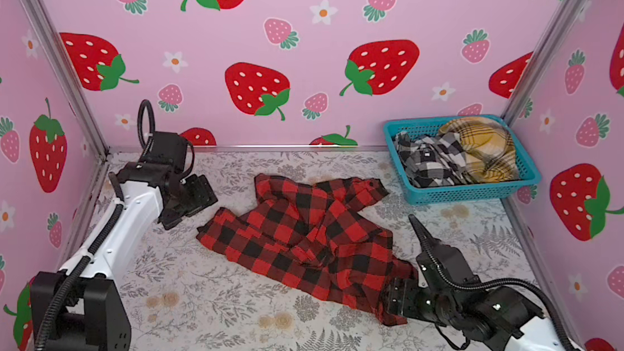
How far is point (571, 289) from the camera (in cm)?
94.2
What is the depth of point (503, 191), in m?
1.068
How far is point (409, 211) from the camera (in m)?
1.095
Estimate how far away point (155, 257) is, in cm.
100.5
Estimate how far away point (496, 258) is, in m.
1.002
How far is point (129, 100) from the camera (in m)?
1.123
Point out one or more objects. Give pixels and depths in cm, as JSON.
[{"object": "yellow plaid shirt", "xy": [491, 154], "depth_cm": 109.1}, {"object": "teal plastic basket", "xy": [444, 158], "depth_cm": 108.3}, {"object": "black white plaid shirt", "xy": [429, 161], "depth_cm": 106.6}]
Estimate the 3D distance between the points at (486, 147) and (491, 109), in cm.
14.3
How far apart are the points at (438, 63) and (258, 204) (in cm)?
59.2
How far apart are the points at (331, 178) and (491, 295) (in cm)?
63.4
